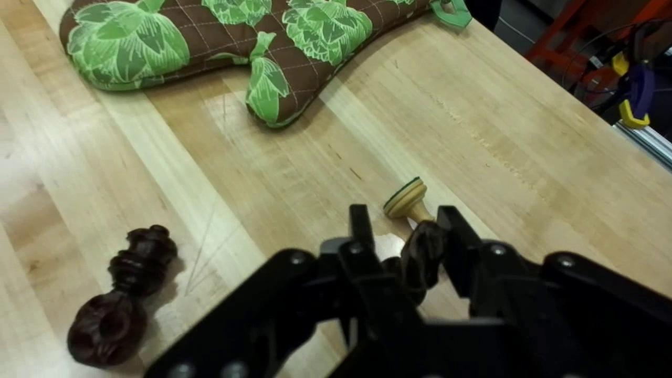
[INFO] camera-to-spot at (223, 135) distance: 0.269 m
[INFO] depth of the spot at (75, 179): 0.238 m
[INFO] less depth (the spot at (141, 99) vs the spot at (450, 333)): The spot at (450, 333)
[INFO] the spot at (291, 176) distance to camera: 0.260 m
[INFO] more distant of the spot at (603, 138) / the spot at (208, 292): The spot at (603, 138)
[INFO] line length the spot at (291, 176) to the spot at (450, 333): 0.184 m
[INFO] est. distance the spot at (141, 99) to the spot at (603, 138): 0.366 m
